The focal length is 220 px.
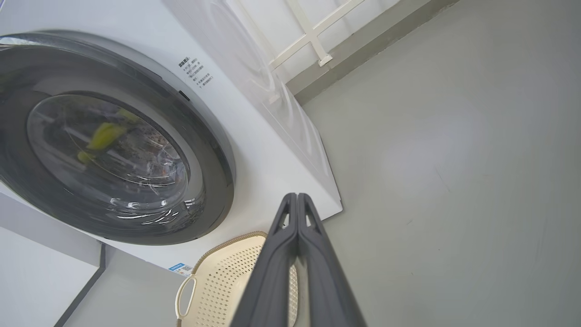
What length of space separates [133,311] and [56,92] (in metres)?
0.95

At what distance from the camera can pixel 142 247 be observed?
1.920 ft

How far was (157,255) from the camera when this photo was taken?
0.62 metres

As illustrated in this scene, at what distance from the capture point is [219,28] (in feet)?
1.34

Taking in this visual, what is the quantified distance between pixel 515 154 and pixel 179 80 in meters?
0.60

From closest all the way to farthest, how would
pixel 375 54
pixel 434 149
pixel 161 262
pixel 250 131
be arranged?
pixel 250 131 < pixel 434 149 < pixel 161 262 < pixel 375 54

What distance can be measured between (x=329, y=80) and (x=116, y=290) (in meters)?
1.46

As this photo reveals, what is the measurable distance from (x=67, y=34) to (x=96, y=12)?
45 mm

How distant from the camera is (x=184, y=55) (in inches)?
12.22

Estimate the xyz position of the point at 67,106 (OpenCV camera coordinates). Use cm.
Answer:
(-35.1, -9.1, 33.3)

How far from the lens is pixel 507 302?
294 mm

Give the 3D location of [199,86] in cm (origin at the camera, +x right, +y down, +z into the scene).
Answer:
(-14.0, -11.7, 33.7)

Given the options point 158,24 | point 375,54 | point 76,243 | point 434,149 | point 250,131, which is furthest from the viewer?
point 76,243

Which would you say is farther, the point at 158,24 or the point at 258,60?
the point at 258,60

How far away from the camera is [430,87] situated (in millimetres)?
646

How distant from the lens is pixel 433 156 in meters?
0.51

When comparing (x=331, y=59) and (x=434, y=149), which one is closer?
(x=434, y=149)

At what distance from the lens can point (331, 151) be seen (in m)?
0.74

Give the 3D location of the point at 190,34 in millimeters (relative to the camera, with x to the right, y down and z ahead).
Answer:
(-136, -176, 297)

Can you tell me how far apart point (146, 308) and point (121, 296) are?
289mm

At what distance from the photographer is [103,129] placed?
383 mm

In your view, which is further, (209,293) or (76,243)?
(76,243)

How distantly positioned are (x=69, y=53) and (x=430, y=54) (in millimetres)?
931
